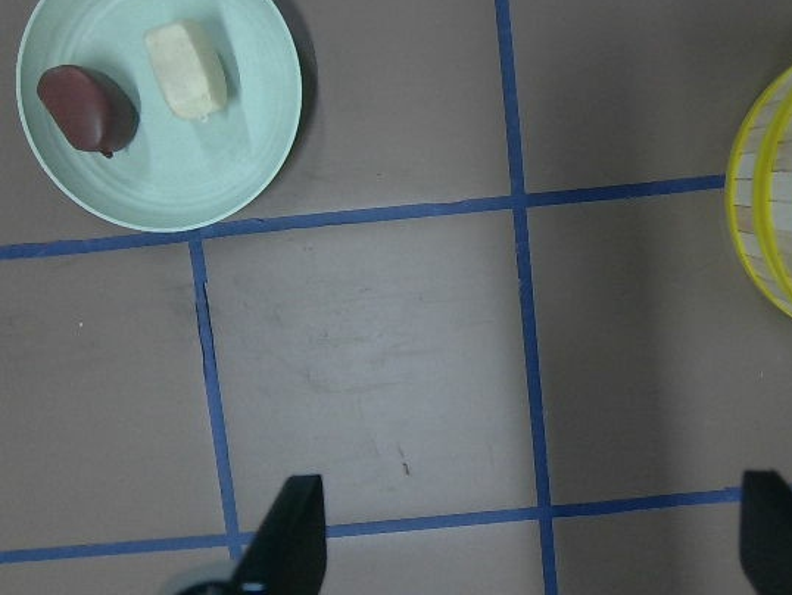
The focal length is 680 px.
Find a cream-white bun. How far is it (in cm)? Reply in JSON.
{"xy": [189, 68], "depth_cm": 45.0}
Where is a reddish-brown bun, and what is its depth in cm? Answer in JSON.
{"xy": [84, 109], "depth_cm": 45.7}
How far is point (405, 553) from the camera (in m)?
0.527
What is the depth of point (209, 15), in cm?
48.7
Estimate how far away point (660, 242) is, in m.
0.503
